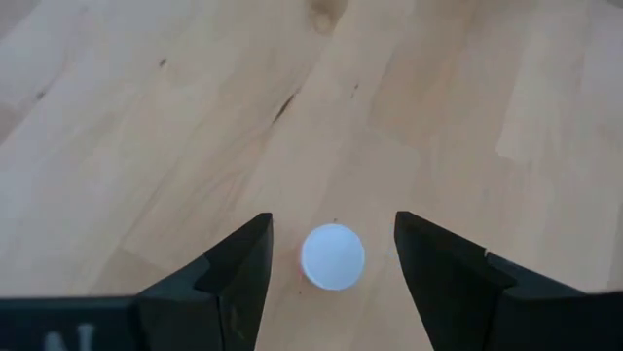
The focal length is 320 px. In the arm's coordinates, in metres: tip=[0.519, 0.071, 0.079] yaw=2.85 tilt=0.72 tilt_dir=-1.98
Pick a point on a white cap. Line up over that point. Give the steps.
White cap: pixel (333, 255)
Spot straight below the gripper: (332, 237)
Offset right in the picture: about 0.001 m
Offset up in the picture: about -0.007 m
Picture right, in the arm's axes = (cos(yaw), sin(yaw)) = (cos(2.85), sin(2.85)) = (-0.958, 0.287)
Picture up, in the arm's axes = (-sin(yaw), cos(yaw)) = (-0.287, -0.958)
Move = offset right * picture right + offset up * picture up = 0.001 * (-0.958, 0.287) + (-0.007) * (-0.287, -0.958) = (0.001, 0.007) m
Target = tip + move = (0.519, 0.071) + (0.001, 0.007) = (0.520, 0.078) m
Length of the move = sqrt(0.001^2 + 0.007^2) = 0.007 m
Lined up already (within 0.02 m)? 0.007 < 0.02, so yes
